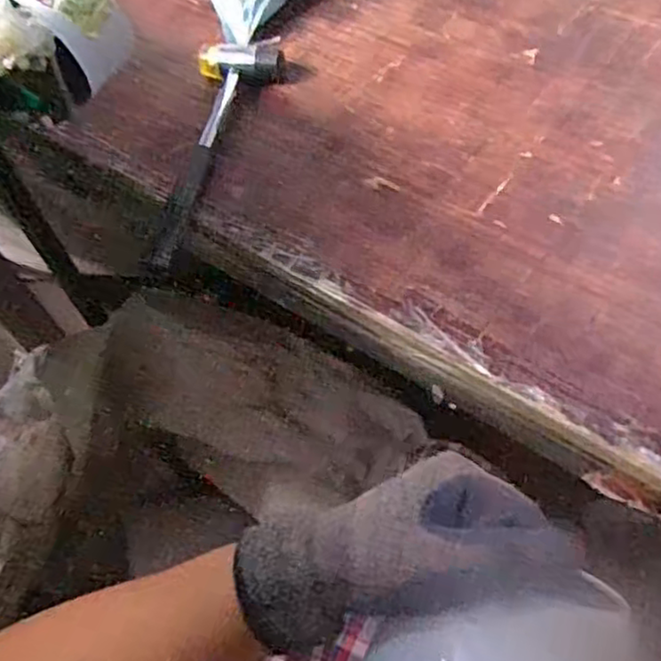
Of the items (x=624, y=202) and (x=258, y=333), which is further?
(x=258, y=333)

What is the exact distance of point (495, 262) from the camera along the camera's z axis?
538 millimetres

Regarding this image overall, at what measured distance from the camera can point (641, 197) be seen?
21.79 inches

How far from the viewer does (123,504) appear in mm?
952

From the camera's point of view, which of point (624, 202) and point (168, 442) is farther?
point (168, 442)

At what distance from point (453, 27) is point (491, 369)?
420mm

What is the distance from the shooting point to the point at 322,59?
70.3cm

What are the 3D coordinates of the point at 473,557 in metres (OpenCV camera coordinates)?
(0.062, 0.096, 0.296)

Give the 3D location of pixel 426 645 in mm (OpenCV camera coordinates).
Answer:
(46, 145, 329)

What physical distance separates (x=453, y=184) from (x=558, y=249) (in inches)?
4.39

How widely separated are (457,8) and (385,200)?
29.3 cm

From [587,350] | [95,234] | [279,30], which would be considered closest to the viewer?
[587,350]

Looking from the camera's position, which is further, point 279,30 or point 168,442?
point 168,442

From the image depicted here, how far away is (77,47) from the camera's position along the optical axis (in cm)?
45.0

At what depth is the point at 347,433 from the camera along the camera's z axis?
886 mm

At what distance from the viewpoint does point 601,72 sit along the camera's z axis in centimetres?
65.1

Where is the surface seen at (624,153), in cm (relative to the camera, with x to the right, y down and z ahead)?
(26.3, -15.9, 58.4)

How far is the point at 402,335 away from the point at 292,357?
39.4 cm

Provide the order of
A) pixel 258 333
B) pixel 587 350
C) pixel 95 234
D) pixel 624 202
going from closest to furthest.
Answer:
pixel 587 350 < pixel 624 202 < pixel 258 333 < pixel 95 234

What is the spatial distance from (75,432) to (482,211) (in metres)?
0.645

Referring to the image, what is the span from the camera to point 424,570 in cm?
30.1

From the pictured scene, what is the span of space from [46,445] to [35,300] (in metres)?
0.335

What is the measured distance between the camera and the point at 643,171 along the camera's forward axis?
1.863 feet
